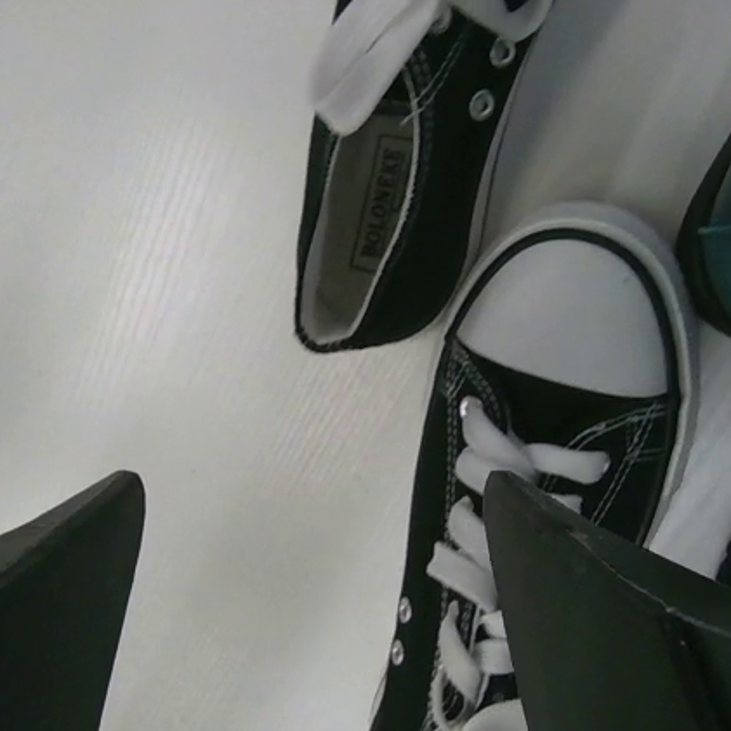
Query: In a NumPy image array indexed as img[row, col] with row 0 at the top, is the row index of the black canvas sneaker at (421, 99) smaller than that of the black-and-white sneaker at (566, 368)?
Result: Yes.
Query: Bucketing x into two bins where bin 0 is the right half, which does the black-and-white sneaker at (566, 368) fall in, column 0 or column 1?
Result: Column 0.
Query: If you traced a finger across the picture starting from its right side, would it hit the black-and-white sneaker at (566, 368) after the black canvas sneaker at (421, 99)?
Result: No.
